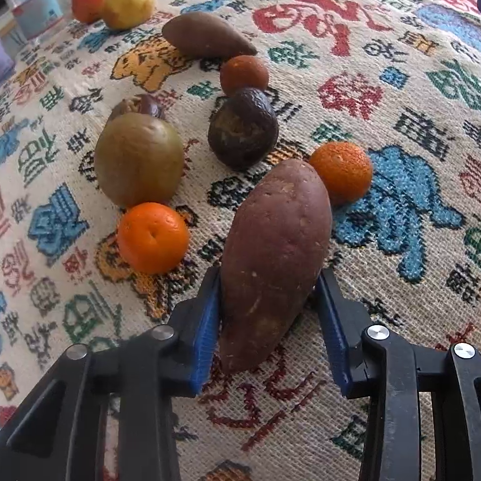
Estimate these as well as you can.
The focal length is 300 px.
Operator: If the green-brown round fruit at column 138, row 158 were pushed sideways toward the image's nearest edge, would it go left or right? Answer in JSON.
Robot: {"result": "left"}
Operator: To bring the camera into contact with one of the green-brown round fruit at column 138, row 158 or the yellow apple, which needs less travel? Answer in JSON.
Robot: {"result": "the green-brown round fruit"}
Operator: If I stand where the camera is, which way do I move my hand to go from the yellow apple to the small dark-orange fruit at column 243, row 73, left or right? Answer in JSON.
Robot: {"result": "right"}
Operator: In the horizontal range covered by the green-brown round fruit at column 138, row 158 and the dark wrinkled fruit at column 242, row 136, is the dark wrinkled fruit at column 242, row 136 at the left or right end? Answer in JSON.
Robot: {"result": "right"}
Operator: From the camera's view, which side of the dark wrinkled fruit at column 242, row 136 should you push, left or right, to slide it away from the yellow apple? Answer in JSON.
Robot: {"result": "left"}
